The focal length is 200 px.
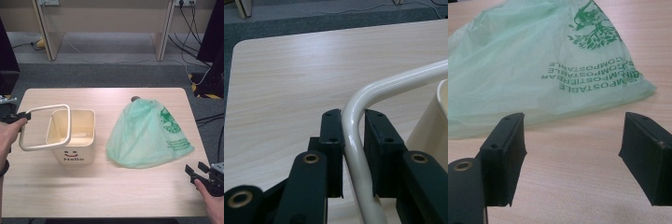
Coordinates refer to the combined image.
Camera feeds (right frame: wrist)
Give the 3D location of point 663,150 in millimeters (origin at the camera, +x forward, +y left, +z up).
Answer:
(71, -36, -13)

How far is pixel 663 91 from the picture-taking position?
0.198m

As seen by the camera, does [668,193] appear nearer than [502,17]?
Yes

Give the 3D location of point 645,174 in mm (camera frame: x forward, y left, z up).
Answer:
(83, -35, -25)

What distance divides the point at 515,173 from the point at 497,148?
19 millimetres

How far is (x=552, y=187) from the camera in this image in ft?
0.499

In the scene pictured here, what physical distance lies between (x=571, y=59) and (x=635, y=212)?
0.623 feet

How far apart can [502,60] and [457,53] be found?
74mm

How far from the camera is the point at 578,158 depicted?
166 millimetres

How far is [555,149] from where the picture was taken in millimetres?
175

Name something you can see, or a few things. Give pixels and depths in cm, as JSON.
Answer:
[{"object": "green bag", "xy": [511, 64], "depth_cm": 27.8}]

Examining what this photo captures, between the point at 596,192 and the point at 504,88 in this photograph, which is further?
the point at 504,88

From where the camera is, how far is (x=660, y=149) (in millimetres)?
73

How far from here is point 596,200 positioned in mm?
141

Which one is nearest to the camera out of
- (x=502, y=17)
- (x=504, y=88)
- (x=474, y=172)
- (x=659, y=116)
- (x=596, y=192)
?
(x=474, y=172)

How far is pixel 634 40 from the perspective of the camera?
26.9cm

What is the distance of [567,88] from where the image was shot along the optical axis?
0.716 ft

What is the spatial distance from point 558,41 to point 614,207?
0.718ft
